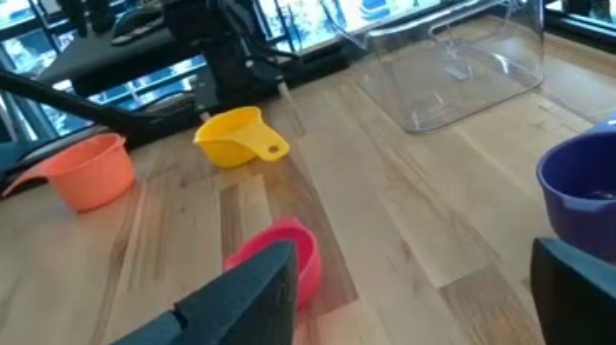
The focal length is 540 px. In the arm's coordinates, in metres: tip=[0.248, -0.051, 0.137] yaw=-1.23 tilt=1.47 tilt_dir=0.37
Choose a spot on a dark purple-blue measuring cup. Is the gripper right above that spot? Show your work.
Dark purple-blue measuring cup: pixel (613, 174)
Going straight down, the gripper lands: below the image
Offset right in the image ~ 0.109 m
Offset up in the image ~ 0.209 m
Image right, in the arm's axes = (cos(yaw), sin(yaw)) = (cos(-1.23), sin(-1.23)) = (0.334, -0.942)
Image up, in the arm's axes = (-sin(yaw), cos(yaw)) = (0.942, 0.334)
Move = offset right * image right + offset up * image up = 0.109 * (0.334, -0.942) + 0.209 * (0.942, 0.334) = (0.233, -0.033) m
New position = tip + move = (0.248, -0.051) + (0.233, -0.033) = (0.481, -0.084) m
Distance to move = sqrt(0.233**2 + (-0.033)**2) = 0.235 m
Lined up (within 0.02 m)? 0.235 >= 0.02, so no
